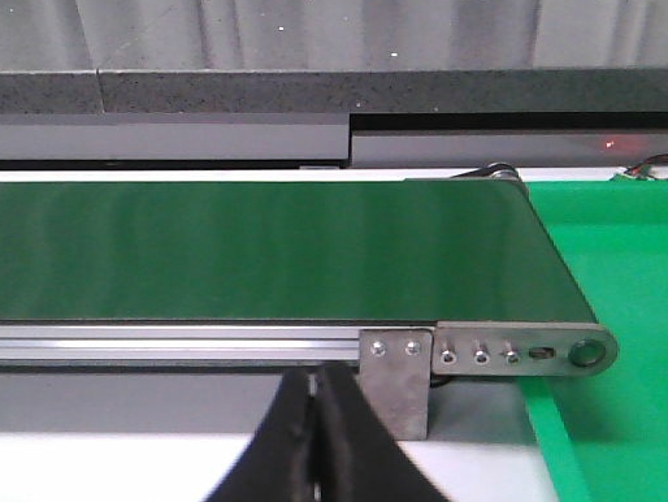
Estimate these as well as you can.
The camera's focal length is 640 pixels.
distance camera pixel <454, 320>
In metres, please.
Approximately 0.292m.

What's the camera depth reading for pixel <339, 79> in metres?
It's about 0.555m away.

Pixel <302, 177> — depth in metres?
Depth: 0.594m.

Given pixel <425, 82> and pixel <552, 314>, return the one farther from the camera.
The more distant is pixel <425, 82>.

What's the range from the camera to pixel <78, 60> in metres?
Roughly 0.578m.

